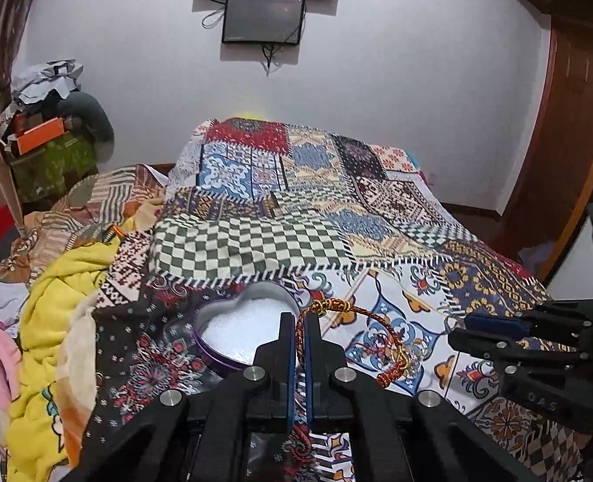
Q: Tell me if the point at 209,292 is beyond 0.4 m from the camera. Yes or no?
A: No.
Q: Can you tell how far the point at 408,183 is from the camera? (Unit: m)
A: 0.758
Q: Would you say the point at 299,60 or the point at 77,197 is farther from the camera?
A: point at 299,60
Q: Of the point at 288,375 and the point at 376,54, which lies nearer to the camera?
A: point at 288,375
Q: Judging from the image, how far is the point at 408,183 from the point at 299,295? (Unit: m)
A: 0.626
